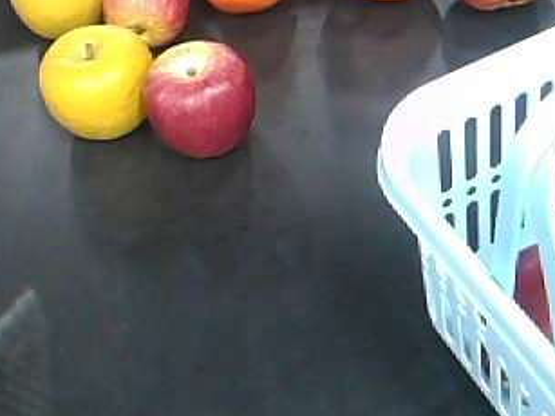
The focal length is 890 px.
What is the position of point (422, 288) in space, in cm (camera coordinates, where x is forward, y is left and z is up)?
(53.6, -8.6, -4.7)

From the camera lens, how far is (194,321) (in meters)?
0.54

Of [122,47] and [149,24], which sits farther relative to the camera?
[149,24]

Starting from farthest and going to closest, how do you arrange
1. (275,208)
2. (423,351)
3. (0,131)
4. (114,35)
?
(0,131)
(114,35)
(275,208)
(423,351)

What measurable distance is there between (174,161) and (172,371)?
0.16 m

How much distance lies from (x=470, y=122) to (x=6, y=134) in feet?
1.13

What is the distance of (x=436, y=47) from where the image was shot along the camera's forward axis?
2.212 ft

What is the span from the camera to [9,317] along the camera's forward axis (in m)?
0.11

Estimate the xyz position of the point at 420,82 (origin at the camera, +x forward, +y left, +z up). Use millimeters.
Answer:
(651, -105, 92)

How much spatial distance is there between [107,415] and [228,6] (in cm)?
34.1

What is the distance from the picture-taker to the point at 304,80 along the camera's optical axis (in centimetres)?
66.8

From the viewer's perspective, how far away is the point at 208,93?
1.916 feet

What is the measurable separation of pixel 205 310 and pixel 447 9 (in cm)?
32.4

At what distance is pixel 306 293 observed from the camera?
1.783 ft

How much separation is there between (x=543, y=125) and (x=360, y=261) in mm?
264

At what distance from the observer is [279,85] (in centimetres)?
66.8

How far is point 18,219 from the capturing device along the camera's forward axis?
611 mm

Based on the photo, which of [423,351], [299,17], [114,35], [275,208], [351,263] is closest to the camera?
[423,351]

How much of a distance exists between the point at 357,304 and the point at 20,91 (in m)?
0.33

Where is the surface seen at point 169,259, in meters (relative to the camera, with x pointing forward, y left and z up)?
(0.573, 0.068, -0.032)

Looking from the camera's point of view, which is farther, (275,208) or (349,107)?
(349,107)

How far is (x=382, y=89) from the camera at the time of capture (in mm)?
651

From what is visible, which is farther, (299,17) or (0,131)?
(299,17)
